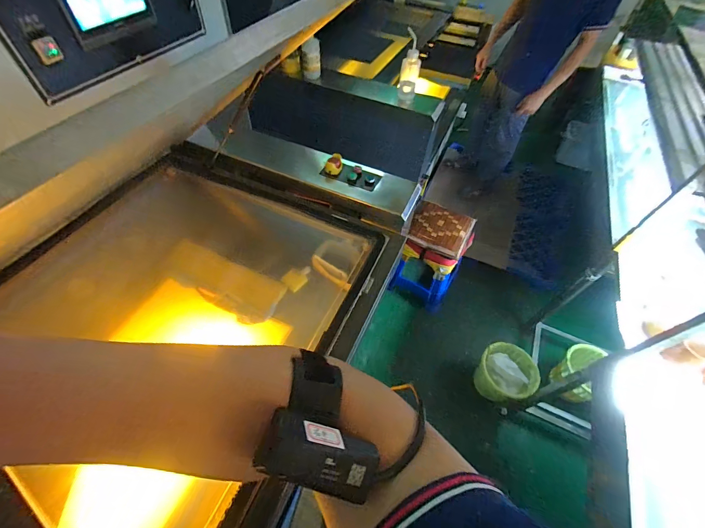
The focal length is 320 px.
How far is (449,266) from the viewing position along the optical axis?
164.9cm

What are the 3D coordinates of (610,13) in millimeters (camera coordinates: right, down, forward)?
(1152, -1122, 1417)

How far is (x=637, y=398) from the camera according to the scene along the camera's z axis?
106.6 cm

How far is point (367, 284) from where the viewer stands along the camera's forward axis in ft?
2.708

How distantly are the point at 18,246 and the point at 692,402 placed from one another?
1.925m

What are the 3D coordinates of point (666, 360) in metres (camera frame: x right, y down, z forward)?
(0.997, 0.308, 1.007)

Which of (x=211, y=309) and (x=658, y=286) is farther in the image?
(x=658, y=286)

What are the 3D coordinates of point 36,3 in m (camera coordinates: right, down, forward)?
(-0.534, -0.439, 0.535)

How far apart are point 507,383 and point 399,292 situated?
0.713 m

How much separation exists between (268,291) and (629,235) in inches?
55.31

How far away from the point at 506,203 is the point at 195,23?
231.0 cm

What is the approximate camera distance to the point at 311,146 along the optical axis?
5.697 ft

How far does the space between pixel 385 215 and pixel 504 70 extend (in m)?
1.542

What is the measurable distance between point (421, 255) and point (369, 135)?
0.680 metres

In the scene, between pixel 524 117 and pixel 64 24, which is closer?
pixel 64 24

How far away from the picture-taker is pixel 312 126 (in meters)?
1.653

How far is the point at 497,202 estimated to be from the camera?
2.479 metres

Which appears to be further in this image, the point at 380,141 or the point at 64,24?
the point at 380,141

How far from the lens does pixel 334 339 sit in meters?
0.729

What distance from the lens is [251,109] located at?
1.610 meters

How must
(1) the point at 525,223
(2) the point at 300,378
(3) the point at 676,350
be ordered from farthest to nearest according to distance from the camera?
(1) the point at 525,223 → (3) the point at 676,350 → (2) the point at 300,378

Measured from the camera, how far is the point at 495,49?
1.894 metres

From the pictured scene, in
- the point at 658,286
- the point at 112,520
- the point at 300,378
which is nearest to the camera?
the point at 300,378
